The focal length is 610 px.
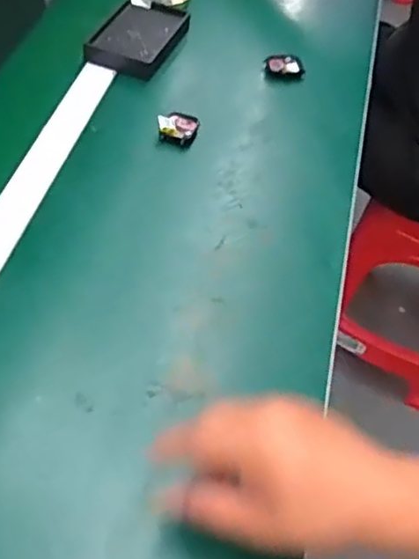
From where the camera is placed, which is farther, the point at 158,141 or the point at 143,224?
the point at 158,141

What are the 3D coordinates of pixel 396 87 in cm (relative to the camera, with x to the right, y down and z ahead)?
(28.1, -29.3, 99.7)

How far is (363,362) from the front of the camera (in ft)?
4.315

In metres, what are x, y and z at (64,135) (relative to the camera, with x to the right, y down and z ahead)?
(-0.159, -0.157, 0.660)

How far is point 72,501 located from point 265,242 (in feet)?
0.983

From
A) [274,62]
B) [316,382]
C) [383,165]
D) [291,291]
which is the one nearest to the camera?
[316,382]

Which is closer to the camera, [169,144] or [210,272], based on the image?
[210,272]

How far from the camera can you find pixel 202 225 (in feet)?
1.995

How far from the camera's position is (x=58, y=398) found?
18.25 inches

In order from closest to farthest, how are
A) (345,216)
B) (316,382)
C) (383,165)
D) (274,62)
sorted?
(316,382)
(345,216)
(274,62)
(383,165)

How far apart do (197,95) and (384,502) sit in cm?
52.6

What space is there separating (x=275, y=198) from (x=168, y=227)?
114 millimetres

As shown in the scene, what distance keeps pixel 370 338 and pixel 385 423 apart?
0.192 m

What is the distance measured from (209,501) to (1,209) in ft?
1.168

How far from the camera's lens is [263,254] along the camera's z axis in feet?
1.934

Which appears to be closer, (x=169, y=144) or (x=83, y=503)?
(x=83, y=503)

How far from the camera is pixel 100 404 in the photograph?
468mm

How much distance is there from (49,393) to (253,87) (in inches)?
18.34

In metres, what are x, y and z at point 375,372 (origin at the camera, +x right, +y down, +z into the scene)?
(0.337, 0.195, 1.322)

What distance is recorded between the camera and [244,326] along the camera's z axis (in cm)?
53.8

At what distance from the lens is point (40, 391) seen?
1.522ft

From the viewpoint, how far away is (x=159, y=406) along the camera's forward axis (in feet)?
1.559

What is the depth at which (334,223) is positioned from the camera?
626mm
